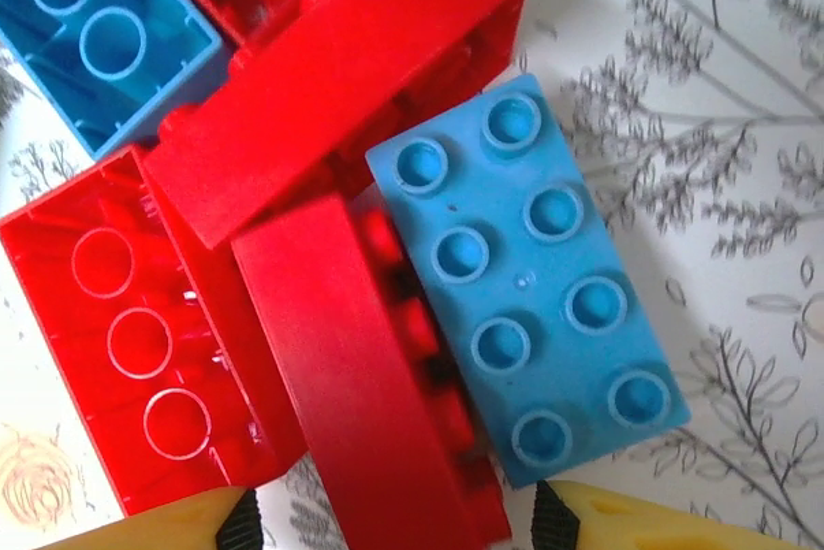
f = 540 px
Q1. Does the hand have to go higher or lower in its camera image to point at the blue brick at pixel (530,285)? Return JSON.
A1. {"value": "up"}

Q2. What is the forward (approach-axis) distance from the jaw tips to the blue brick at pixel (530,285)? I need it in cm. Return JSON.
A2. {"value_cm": 1.1}

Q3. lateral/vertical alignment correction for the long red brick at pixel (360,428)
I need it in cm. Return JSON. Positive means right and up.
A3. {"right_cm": -0.6, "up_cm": 1.9}

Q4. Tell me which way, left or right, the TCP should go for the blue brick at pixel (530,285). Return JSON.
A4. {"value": "right"}

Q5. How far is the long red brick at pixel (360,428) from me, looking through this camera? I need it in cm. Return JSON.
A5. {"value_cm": 8.3}

